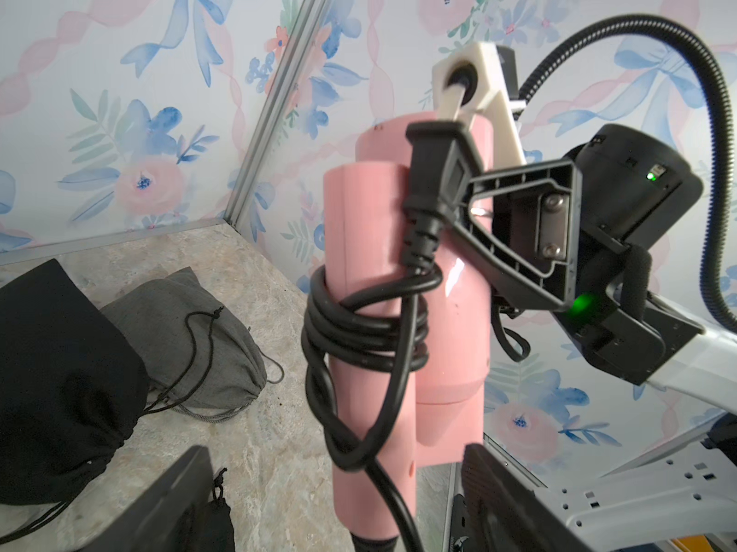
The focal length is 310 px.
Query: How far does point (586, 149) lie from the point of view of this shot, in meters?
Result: About 0.219 m.
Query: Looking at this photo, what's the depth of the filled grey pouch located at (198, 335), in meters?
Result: About 0.395 m.
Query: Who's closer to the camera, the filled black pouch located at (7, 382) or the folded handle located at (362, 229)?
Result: The folded handle.
